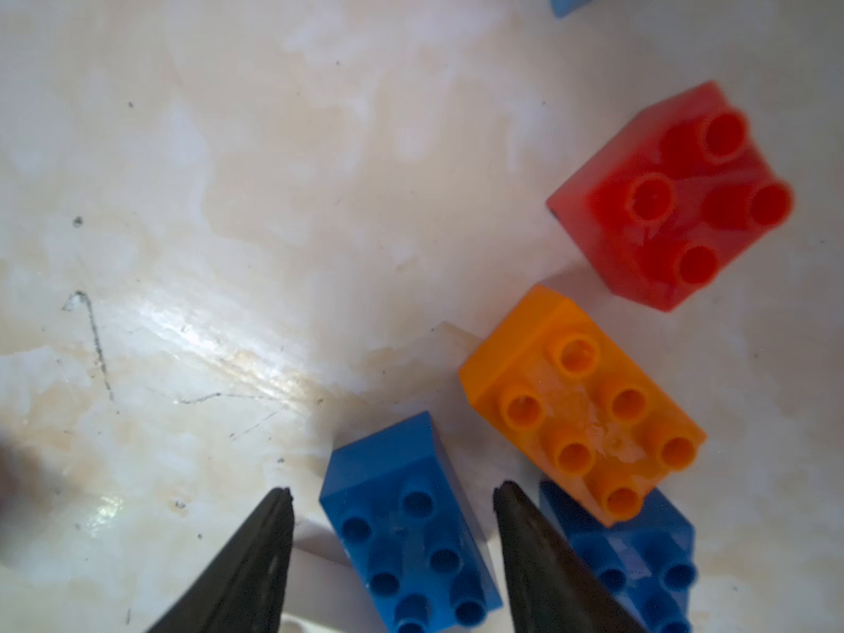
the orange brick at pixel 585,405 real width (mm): 32
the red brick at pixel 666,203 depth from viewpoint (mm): 70
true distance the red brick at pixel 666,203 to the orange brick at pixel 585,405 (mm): 43
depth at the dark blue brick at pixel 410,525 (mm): 87
